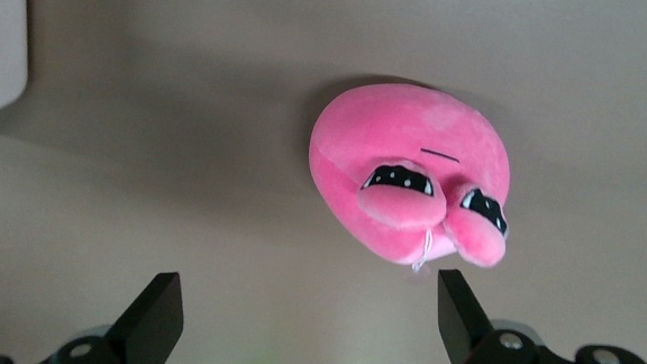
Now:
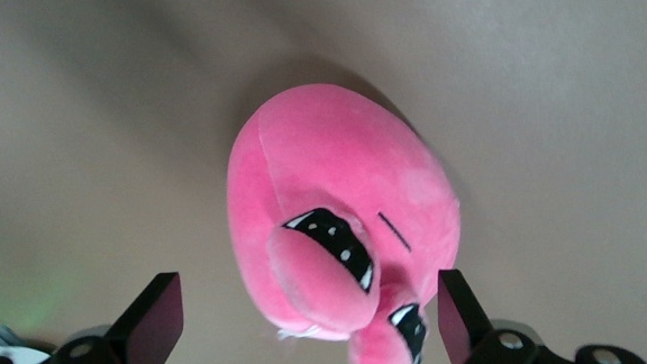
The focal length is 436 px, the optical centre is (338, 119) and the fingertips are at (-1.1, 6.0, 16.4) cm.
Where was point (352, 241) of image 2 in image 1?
[409, 173]
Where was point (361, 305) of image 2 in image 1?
[430, 203]
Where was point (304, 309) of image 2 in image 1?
[397, 224]
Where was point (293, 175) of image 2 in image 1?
[353, 159]
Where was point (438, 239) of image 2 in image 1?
[477, 144]
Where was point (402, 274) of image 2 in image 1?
[460, 178]
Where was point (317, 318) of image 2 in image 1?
[407, 224]
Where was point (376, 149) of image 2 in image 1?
[395, 111]
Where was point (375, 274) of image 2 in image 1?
[434, 184]
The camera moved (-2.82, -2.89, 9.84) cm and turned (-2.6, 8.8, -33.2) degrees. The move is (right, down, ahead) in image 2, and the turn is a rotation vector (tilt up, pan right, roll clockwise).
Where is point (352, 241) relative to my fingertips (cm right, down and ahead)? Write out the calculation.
Same point in image 1: (409, 173)
Lens distortion: small
Without the rotation = (409, 173) rotated by (2.6, -8.8, 33.2) degrees = (310, 165)
Disparity in y = 165 - 241 = -76 px
Pixels from centre = 165 - 119 = 46 px
Depth = (focal length * move down - pixels from centre * move ahead) / disparity = (436 * (-2.89) - 46 * 9.84) / (-76) = (-1260.04 - 452.64) / (-76) = -1712.68 / (-76) = 22.5 cm
Right of the camera = (x - centre x) * depth / focal length = (352 - 338) * 22.5 / 436 = 0.7 cm
Down from the camera = (y - centre y) * depth / focal length = (241 - 119) * 22.5 / 436 = 6.3 cm
Offset = (right, down, depth) - fingertips = (0.7, 6.3, 22.5) - (-1.1, 6.0, 16.4) = (1.8, 0.3, 6.1) cm
If I closed now, would that point be between the fingertips? no
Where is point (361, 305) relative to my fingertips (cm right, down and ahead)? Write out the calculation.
Same point in image 1: (430, 203)
Lens distortion: small
Without the rotation = (430, 203) rotated by (2.6, -8.8, 33.2) degrees = (311, 200)
Disparity in y = 200 - 305 = -105 px
Pixels from centre = 200 - 119 = 81 px
Depth = (focal length * move down - pixels from centre * move ahead) / disparity = (436 * (-2.89) - 81 * 9.84) / (-105) = (-1260.04 - 797.04) / (-105) = -2057.08 / (-105) = 19.6 cm
Right of the camera = (x - centre x) * depth / focal length = (361 - 338) * 19.6 / 436 = 1.0 cm
Down from the camera = (y - centre y) * depth / focal length = (305 - 119) * 19.6 / 436 = 8.4 cm
Offset = (right, down, depth) - fingertips = (1.0, 8.4, 19.6) - (-1.1, 6.0, 16.4) = (2.1, 2.4, 3.2) cm
If I closed now, would that point be between the fingertips? no
